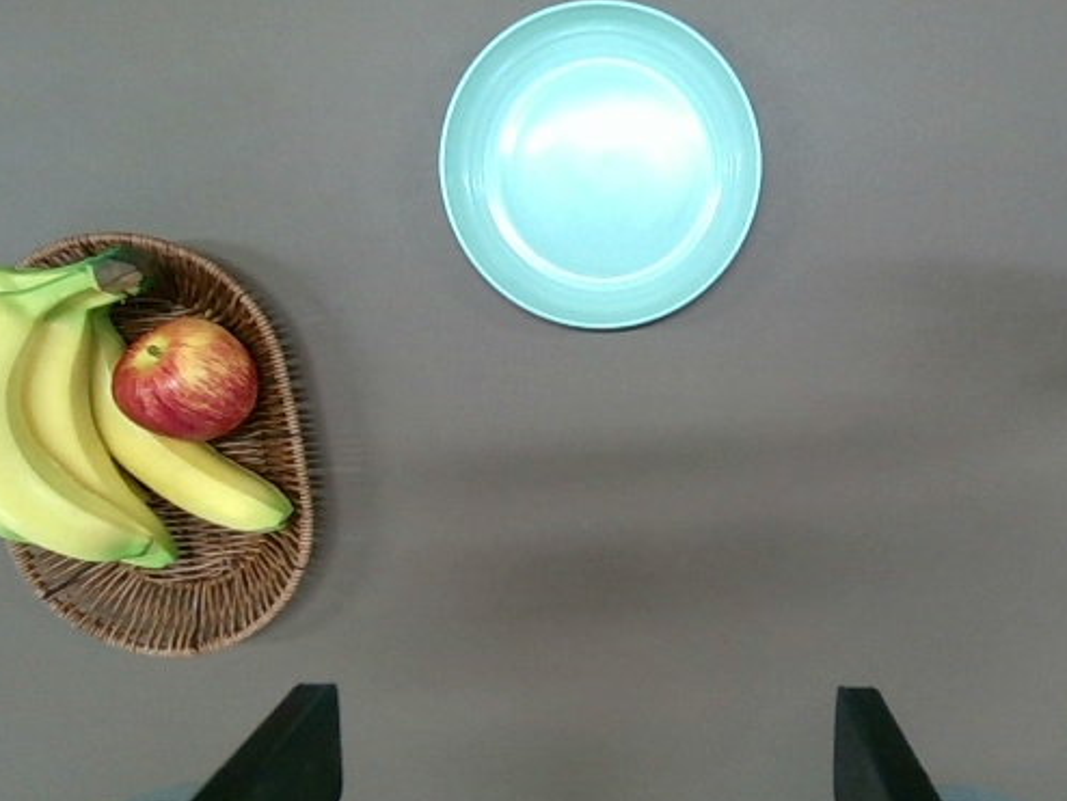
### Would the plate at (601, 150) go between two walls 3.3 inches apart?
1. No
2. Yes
1

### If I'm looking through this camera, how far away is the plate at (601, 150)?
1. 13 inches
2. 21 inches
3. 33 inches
2

